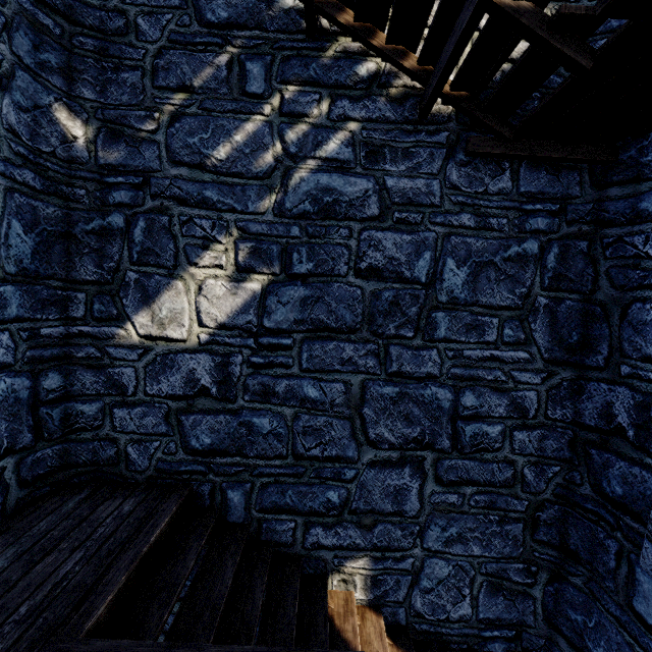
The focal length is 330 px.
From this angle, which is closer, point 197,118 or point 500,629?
point 197,118

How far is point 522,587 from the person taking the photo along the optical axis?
3975 millimetres

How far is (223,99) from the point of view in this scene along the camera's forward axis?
3586 millimetres

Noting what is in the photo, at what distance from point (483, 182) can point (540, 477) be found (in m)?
3.50

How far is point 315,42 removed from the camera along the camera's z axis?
140 inches

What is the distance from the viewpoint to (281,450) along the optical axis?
384 cm

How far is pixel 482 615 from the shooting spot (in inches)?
157

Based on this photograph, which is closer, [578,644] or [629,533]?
[629,533]

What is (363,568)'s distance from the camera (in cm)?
394

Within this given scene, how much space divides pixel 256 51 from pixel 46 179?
2.59m

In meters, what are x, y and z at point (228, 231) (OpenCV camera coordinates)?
(-1.10, -1.06, 3.68)

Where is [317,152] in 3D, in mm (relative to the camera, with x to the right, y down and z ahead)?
(-96, -1934, 3629)

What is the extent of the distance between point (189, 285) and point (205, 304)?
0.88 feet

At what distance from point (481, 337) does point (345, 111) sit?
2967 millimetres

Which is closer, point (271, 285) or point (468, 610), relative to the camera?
point (271, 285)

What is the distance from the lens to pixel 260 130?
3609 millimetres

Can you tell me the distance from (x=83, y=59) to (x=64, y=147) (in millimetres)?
963

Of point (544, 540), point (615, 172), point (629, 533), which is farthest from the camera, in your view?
point (544, 540)

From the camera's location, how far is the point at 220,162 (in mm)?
3627

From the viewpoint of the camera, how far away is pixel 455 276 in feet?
12.2

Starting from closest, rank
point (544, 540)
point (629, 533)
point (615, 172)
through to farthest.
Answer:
point (629, 533), point (615, 172), point (544, 540)

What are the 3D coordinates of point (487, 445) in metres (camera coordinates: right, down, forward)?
(1.91, 1.42, 3.86)

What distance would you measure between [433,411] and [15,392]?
4345 mm
